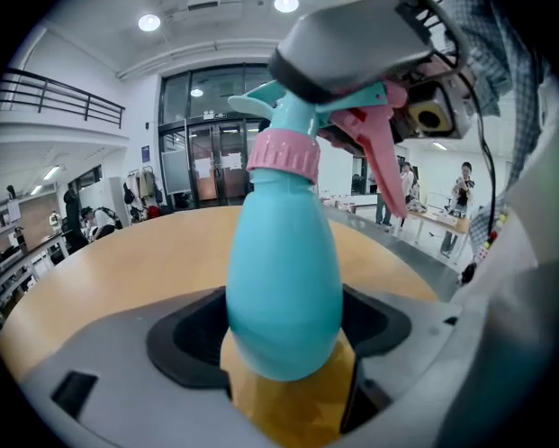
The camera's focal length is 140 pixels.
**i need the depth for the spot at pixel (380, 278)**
166 mm

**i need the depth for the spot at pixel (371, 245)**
253 mm

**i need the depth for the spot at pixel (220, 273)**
197 mm

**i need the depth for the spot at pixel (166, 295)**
145 mm

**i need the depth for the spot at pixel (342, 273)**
188 mm

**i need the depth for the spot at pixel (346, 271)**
190 mm

